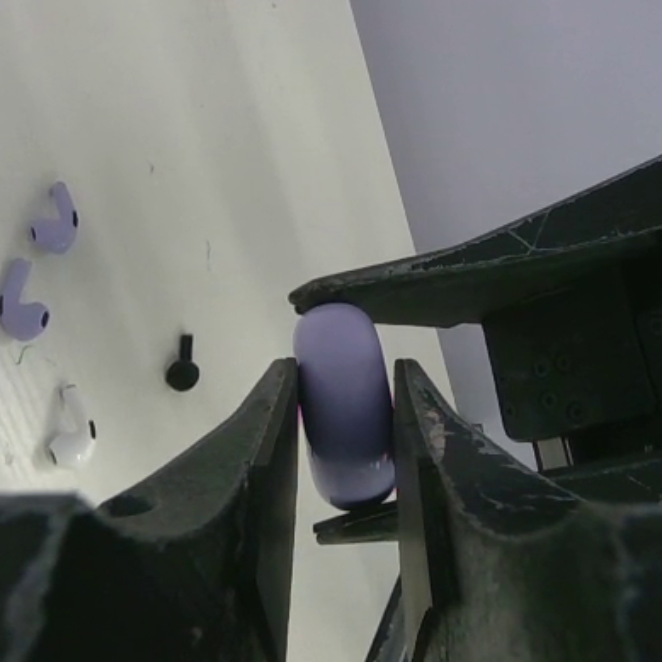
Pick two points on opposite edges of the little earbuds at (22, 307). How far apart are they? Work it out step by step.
Physical size ≈ 3.2 cm
Edge pixels: (22, 259), (22, 341)
Size in pixels = 341 - 259 = 82 px
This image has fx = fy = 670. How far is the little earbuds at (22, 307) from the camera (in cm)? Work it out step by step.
Distance from the camera = focal length × physical size / size in pixels = 670 × 3.2 / 82 = 26.1 cm
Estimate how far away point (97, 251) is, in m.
0.294
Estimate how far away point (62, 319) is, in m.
0.269
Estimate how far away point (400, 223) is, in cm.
69.6
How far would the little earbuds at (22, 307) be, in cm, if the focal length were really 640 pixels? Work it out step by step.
Distance from the camera = focal length × physical size / size in pixels = 640 × 3.2 / 82 = 25.0 cm
